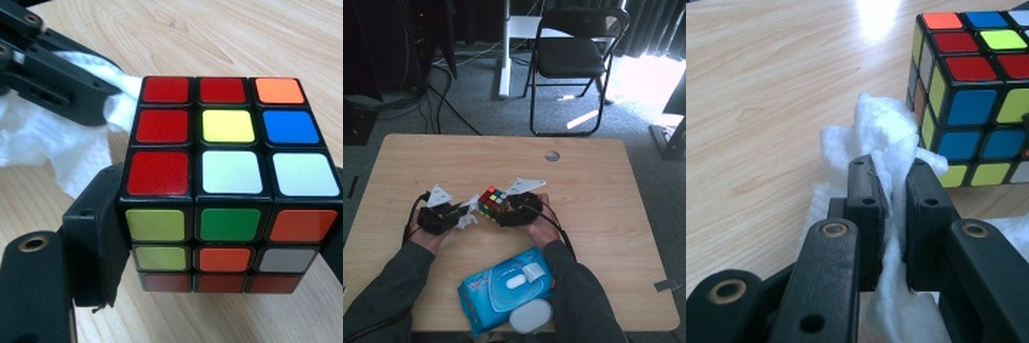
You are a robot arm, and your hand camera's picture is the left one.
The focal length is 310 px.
Determine whether the multicoloured puzzle cube near (230, 186) is located at a distance greater than 20 centimetres from the camera. (Y/N)
N
How much greater is the camera distance to the spot at pixel (178, 34) than to the spot at pixel (327, 232)? Answer in cm. Tell me briefly.
The spot at pixel (178, 34) is farther by 23.8 centimetres.
Can you tell how far the spot at pixel (197, 42) is from the camera? Answer in cm. Tell me briefly.
The spot at pixel (197, 42) sits about 29.9 centimetres away.
So how far away from us is the spot at pixel (189, 173) in this picture? Answer in cm. Tell me briefly.
I'd estimate 7.1 centimetres.
What's the depth of the spot at pixel (289, 110) in this frame? Answer in cm. Tell me briefly.
Looks like 8.4 centimetres.
Kindly provide the distance between the multicoloured puzzle cube near (230, 186) and the spot at pixel (289, 110). Answer in cm. Tell me briefly.
3.3 centimetres
